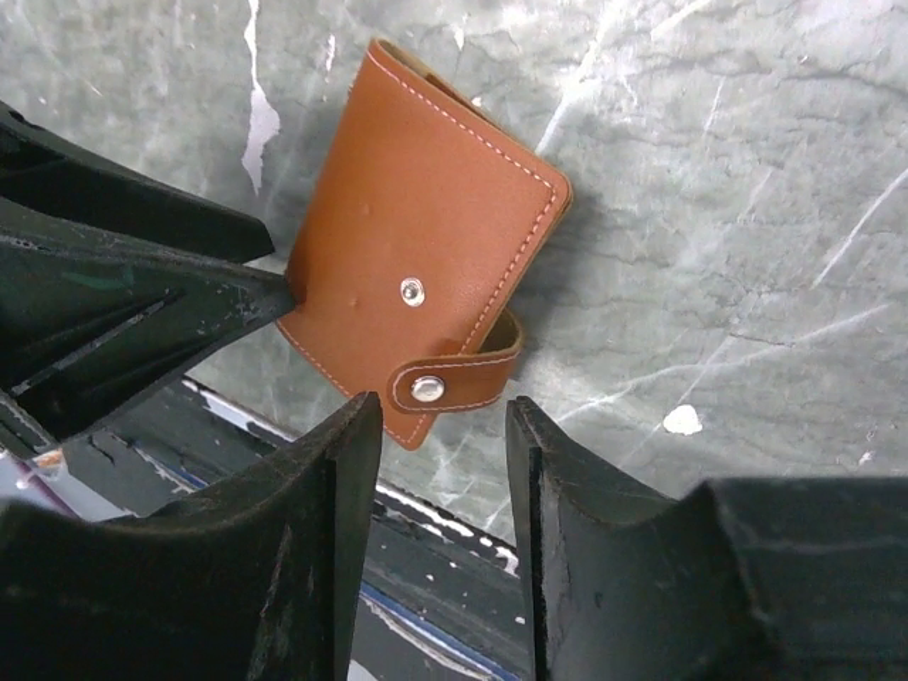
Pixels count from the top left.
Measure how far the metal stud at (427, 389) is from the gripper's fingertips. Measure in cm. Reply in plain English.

Close to 1.1 cm.

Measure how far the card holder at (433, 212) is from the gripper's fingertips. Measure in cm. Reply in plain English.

Close to 5.1 cm.

